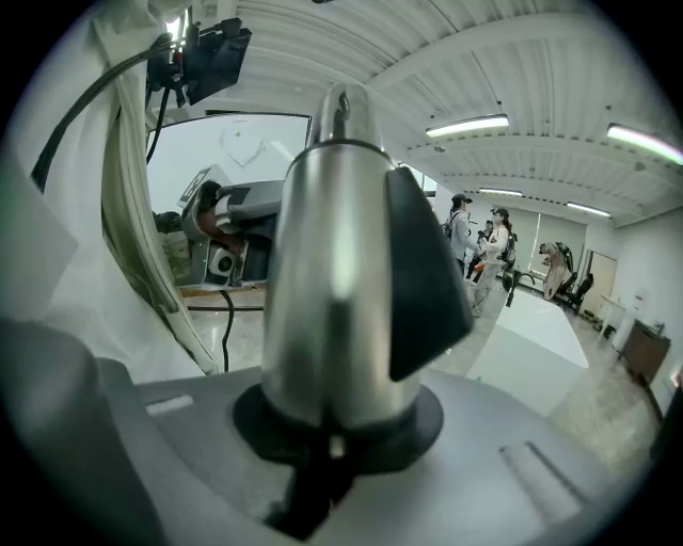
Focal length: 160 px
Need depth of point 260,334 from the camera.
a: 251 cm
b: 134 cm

b: 134 cm

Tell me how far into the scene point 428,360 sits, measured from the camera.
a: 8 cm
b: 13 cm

a: 8 cm

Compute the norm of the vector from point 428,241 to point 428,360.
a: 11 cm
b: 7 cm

b: 7 cm

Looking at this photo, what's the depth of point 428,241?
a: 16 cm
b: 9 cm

b: 9 cm

